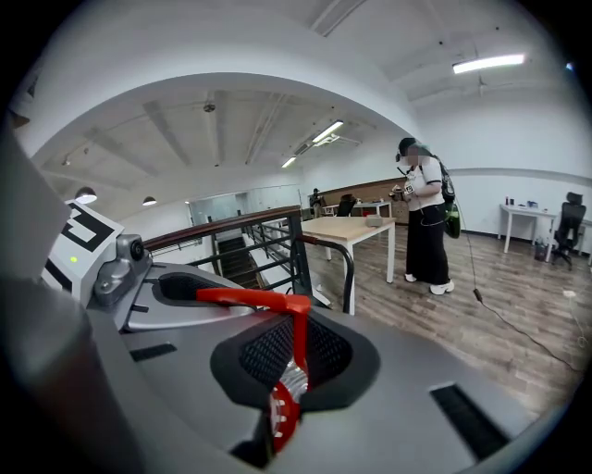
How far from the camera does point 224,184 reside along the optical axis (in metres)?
5.907

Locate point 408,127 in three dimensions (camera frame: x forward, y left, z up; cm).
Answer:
(181.8, -213.7, 212.2)

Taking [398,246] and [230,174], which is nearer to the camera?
[398,246]

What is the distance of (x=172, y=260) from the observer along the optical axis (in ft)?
16.800

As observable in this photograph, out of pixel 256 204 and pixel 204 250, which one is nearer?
pixel 204 250

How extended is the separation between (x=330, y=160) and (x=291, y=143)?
1.724 meters

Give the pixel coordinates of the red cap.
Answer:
[281,418]

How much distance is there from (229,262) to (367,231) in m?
5.913

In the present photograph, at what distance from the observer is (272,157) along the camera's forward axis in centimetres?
591.2

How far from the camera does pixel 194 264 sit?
31.90 inches

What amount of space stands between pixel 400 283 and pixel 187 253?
7717mm

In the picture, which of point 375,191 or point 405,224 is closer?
point 405,224

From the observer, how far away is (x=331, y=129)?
3002mm

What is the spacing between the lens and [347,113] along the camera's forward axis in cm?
272.2

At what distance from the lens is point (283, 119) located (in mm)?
3222

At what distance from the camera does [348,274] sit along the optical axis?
0.500 m

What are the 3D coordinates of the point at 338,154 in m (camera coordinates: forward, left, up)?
(4.847, -1.607, 3.268)

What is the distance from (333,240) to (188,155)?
628.3 centimetres
